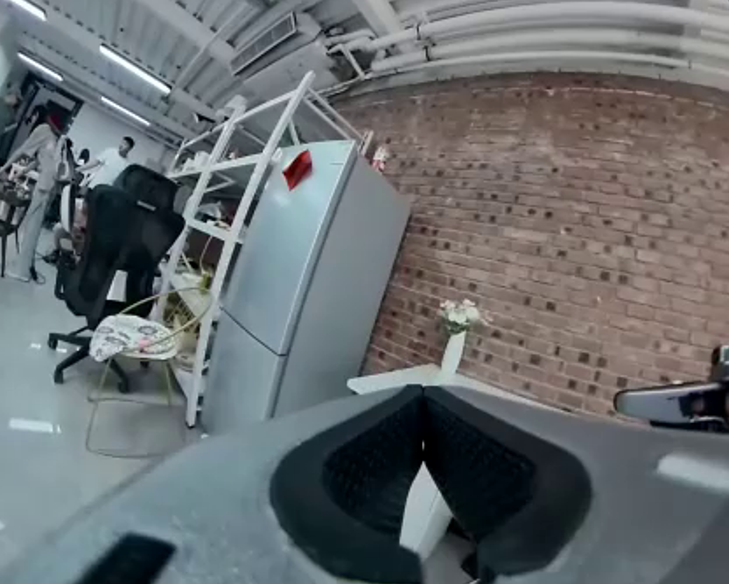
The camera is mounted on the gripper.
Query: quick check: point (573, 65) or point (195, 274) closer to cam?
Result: point (573, 65)
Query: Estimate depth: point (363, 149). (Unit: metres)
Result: 1.65
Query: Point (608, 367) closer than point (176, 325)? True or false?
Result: true
